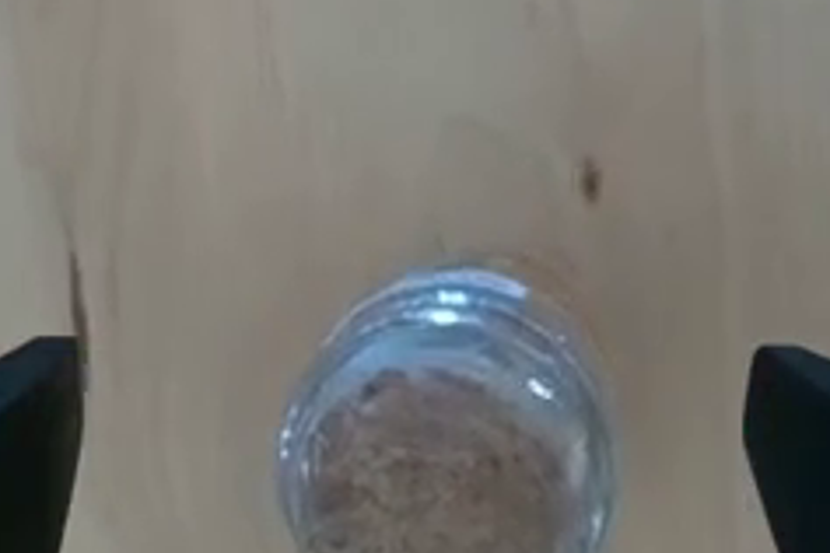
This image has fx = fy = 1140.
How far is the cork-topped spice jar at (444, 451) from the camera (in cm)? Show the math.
True size: about 3.7 cm
Edge pixels: (278, 451), (611, 451)
Size in pixels = 611 - 278 = 333 px
Depth = focal length * true size / size in pixels = 1140 * 3.7 / 333 = 12.7 cm
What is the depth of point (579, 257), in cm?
17.4
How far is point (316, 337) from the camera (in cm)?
18.5
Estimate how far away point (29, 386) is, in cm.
9.3
